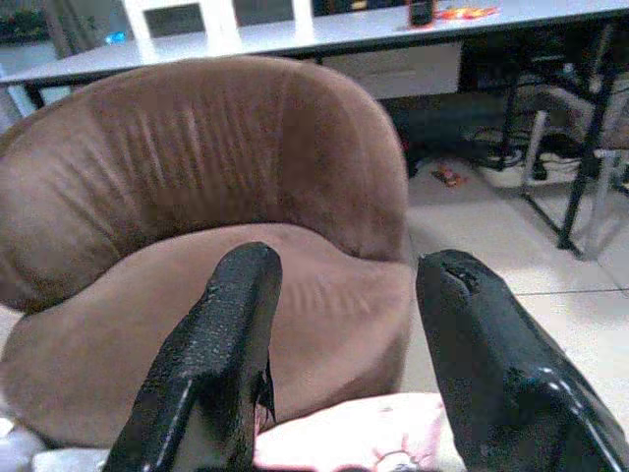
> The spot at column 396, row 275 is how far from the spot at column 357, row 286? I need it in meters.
My estimate is 0.088m.
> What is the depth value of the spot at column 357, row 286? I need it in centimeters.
Estimated at 71.3cm.
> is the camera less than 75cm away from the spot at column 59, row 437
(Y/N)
Y
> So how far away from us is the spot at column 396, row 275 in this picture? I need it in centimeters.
Close to 75.2cm.
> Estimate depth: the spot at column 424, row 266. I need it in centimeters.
9.9cm from the camera.
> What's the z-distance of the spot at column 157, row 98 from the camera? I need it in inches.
The camera is 34.6in from the spot at column 157, row 98.
